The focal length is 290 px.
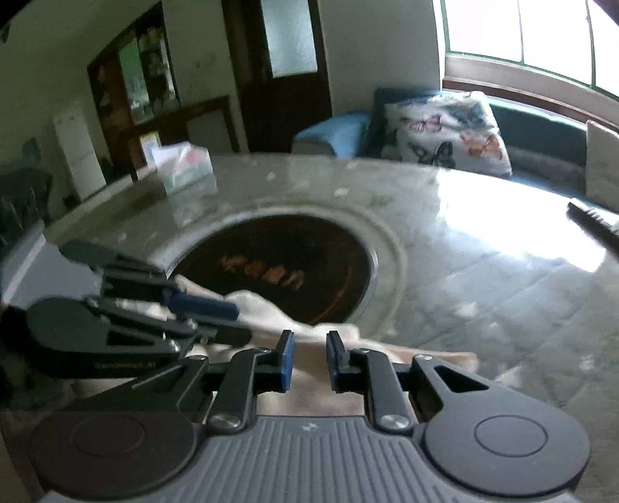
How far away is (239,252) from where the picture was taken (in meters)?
0.327

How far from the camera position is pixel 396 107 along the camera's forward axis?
1.320m

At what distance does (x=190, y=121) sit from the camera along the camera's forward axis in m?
2.375

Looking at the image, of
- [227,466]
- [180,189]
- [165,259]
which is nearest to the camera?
[227,466]

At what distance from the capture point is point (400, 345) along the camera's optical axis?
20.0cm

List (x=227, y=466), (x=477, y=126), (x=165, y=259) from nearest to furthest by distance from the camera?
(x=227, y=466)
(x=165, y=259)
(x=477, y=126)

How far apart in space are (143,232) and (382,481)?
47.0 cm

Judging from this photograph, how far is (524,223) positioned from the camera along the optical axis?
0.301 m

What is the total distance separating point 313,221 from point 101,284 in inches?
10.26

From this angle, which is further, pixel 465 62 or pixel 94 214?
pixel 465 62

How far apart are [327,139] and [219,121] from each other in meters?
1.577

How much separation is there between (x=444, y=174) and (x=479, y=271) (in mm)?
253

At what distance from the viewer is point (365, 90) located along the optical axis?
5.283ft

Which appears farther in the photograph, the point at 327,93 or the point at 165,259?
the point at 327,93

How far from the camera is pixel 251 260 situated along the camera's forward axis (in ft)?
1.026

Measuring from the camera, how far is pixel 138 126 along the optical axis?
1.989 metres

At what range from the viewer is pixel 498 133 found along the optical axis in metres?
1.124

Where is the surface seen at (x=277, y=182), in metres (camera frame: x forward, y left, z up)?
(0.470, 0.053, 0.144)

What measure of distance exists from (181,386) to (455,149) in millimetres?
1430

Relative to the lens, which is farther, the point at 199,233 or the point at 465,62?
the point at 465,62

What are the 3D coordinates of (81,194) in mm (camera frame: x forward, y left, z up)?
(3016, 3211, 1034)

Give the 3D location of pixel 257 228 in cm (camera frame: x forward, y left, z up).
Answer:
(36.5, 6.7, 5.2)

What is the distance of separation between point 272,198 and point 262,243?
118mm
